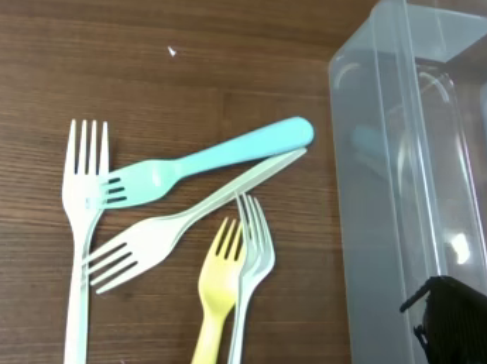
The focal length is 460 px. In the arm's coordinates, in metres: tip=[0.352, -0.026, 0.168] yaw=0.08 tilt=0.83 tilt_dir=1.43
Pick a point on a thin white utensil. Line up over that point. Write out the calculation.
Thin white utensil: at (139, 249)
Spot straight below the gripper: (131, 299)
Offset right in the image ≈ 0.002 m
Offset up in the image ≈ 0.028 m
Image right, in the arm's axes = (cos(yaw), sin(yaw)) = (cos(0.08), sin(0.08)) = (0.997, 0.080)
Image up, in the arm's axes = (-sin(yaw), cos(yaw)) = (-0.080, 0.997)
Move = offset right × image right + offset up × image up = 0.002 × (0.997, 0.080) + 0.028 × (-0.080, 0.997) = (0.000, 0.028) m
New position = tip + move = (0.352, -0.026) + (0.000, 0.028) = (0.352, 0.002) m
Distance to move = √(0.000² + 0.028²) = 0.028 m
Already lined up (within 0.02 m)? 0.028 ≥ 0.02, so no
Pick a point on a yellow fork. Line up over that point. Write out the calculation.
Yellow fork: at (219, 275)
Spot straight below the gripper: (131, 299)
Offset right in the image ≈ 0.051 m
Offset up in the image ≈ 0.014 m
Image right, in the arm's axes = (cos(yaw), sin(yaw)) = (cos(0.08), sin(0.08)) = (0.997, 0.080)
Image up, in the arm's axes = (-sin(yaw), cos(yaw)) = (-0.080, 0.997)
Move = offset right × image right + offset up × image up = 0.051 × (0.997, 0.080) + 0.014 × (-0.080, 0.997) = (0.050, 0.018) m
New position = tip + move = (0.352, -0.026) + (0.050, 0.018) = (0.402, -0.008) m
Distance to move = √(0.050² + 0.018²) = 0.053 m
Already lined up (within 0.02 m)? 0.053 ≥ 0.02, so no
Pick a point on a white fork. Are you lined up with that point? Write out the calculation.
White fork: at (82, 177)
Spot straight below the gripper: (131, 299)
Offset right in the image ≈ -0.034 m
Offset up in the image ≈ 0.069 m
Image right, in the arm's axes = (cos(yaw), sin(yaw)) = (cos(0.08), sin(0.08)) = (0.997, 0.080)
Image up, in the arm's axes = (-sin(yaw), cos(yaw)) = (-0.080, 0.997)
Move = offset right × image right + offset up × image up = -0.034 × (0.997, 0.080) + 0.069 × (-0.080, 0.997) = (-0.039, 0.066) m
New position = tip + move = (0.352, -0.026) + (-0.039, 0.066) = (0.313, 0.040) m
Distance to move = √((-0.039)² + 0.066²) = 0.077 m
Lined up (within 0.02 m)? 0.077 ≥ 0.02, so no
